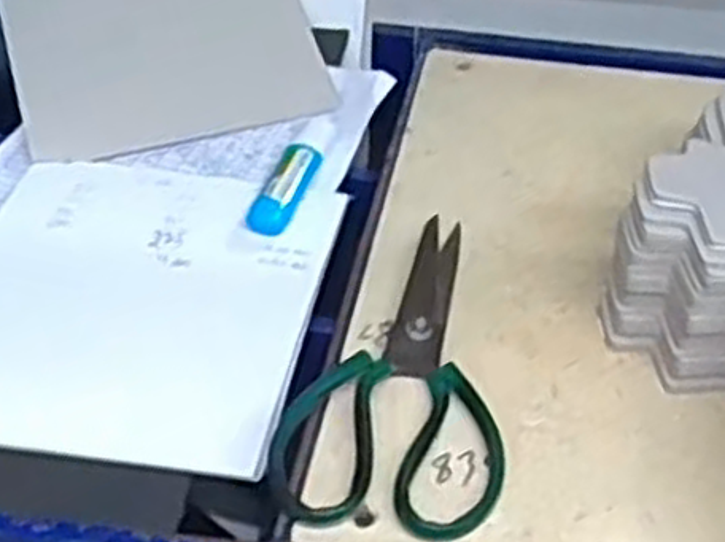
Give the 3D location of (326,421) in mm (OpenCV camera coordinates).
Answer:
(-16, 72, 542)

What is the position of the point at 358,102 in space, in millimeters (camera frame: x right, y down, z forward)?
(-2, -112, 729)

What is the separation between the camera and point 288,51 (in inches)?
33.16

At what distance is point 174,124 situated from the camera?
0.878m

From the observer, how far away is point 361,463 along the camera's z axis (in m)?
0.519

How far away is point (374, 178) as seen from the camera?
68.1 cm

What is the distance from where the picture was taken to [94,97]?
0.873m

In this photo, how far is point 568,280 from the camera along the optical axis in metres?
0.611

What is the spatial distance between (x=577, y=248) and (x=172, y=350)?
0.757ft

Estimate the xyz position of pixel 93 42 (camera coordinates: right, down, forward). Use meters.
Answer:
(-0.200, -0.173, 0.855)

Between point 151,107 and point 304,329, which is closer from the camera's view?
point 304,329

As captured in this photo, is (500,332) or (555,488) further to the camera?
(500,332)

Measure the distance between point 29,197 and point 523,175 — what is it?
295mm

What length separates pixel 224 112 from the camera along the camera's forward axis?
2.867ft

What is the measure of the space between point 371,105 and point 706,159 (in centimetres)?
25.2

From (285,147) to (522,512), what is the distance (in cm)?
30.6

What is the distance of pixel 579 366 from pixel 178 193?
267mm

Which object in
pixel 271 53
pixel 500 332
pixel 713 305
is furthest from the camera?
pixel 271 53

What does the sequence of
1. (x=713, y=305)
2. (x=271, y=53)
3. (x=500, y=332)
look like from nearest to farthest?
(x=713, y=305)
(x=500, y=332)
(x=271, y=53)

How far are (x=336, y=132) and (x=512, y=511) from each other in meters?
0.294

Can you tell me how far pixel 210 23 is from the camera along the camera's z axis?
33.27 inches

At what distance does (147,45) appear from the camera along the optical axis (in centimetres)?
85.8

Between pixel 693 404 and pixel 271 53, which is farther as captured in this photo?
pixel 271 53
